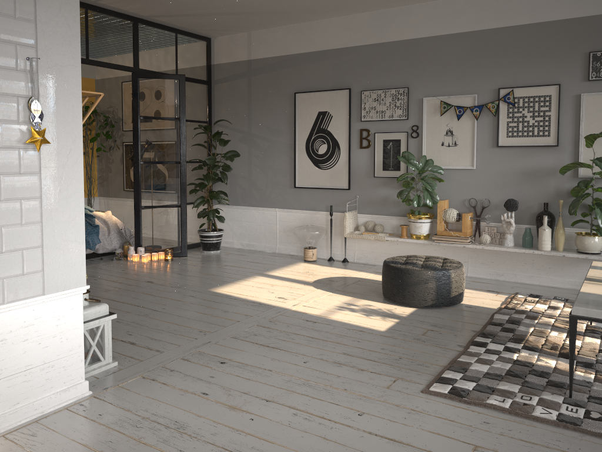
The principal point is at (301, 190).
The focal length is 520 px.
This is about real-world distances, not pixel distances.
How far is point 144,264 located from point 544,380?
15.2ft

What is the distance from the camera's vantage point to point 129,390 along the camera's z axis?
2.86 metres

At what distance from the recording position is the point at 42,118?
8.18ft

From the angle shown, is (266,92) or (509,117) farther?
(266,92)

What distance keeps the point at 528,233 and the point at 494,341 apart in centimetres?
193

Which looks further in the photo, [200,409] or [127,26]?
[127,26]

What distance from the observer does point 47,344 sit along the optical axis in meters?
2.61

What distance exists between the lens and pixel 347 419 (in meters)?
2.54

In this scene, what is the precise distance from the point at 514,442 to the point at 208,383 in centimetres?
160

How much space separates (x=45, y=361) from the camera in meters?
2.60

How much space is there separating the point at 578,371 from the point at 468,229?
244cm

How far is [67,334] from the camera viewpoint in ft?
8.86

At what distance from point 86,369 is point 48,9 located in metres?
1.99

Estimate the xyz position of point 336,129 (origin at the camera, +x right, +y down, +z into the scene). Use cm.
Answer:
(44, -76, 644)

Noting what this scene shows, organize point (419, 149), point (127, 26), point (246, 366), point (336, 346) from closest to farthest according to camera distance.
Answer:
point (246, 366), point (336, 346), point (419, 149), point (127, 26)

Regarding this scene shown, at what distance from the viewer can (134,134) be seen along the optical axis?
21.1 feet

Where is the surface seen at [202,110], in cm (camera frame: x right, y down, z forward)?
(-141, -113, 743)

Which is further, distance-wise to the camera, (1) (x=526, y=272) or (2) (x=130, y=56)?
(2) (x=130, y=56)

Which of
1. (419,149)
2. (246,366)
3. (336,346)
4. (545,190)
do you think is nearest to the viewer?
(246,366)

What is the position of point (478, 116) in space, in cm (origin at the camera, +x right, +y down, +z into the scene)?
(187, -78, 549)

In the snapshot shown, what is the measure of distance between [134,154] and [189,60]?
1.61 metres

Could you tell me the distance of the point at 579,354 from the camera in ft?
10.9

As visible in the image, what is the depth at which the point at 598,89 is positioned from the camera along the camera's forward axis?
194 inches
